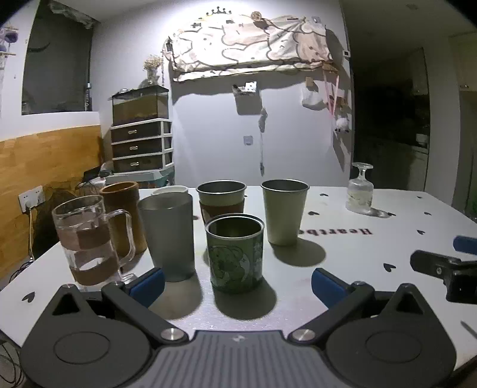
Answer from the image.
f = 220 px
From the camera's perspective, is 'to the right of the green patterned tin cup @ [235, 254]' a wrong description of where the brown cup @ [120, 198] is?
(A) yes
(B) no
A

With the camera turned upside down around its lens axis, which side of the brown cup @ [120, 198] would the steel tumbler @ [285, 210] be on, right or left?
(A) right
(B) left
B

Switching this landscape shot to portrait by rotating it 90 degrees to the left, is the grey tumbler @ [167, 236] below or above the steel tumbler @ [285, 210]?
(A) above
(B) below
B

